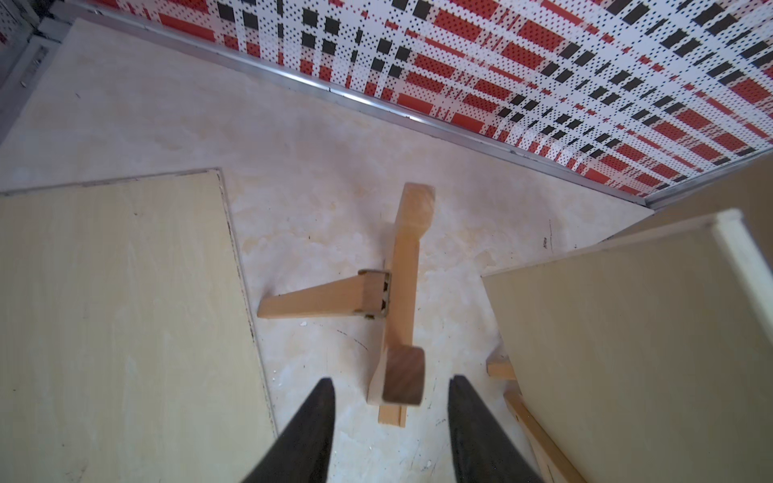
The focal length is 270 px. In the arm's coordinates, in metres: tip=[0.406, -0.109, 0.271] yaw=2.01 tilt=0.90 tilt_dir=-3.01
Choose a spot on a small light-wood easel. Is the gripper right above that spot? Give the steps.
Small light-wood easel: pixel (374, 294)
Where the gripper would land: (386, 390)
Gap right in the image ≈ 0.005 m, after correcting for the viewing angle (in raw pixels, the point is left of the landing spot)
Gap up in the image ≈ 0.039 m
Image right, in the arm's axes = (cos(yaw), sin(yaw)) = (cos(2.01), sin(2.01)) = (-0.425, 0.905)
Image up, in the arm's axes = (-sin(yaw), cos(yaw)) = (-0.905, -0.425)
Move = gap right × image right + gap up × image up = 0.005 × (-0.425, 0.905) + 0.039 × (-0.905, -0.425) = (-0.037, -0.012) m
Target = tip + move = (0.406, -0.109) + (-0.037, -0.012) = (0.369, -0.121) m
Distance to move = √((-0.037)² + (-0.012)²) = 0.039 m
Lined up (within 0.02 m)? 0.039 ≥ 0.02, so no
